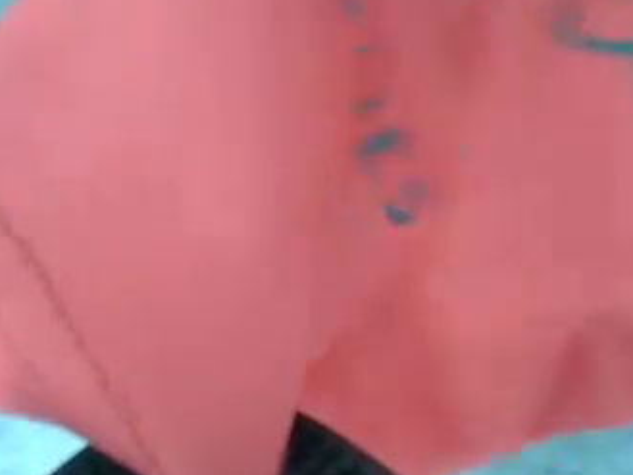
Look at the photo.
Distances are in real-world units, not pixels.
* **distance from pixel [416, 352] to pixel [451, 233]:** 26 millimeters
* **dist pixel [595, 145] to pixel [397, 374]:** 58 millimeters
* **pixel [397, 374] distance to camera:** 175 millimeters
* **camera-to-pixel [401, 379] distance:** 175 millimeters
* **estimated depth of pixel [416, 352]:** 175 millimeters
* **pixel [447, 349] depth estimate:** 176 millimeters
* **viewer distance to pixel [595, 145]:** 164 millimeters
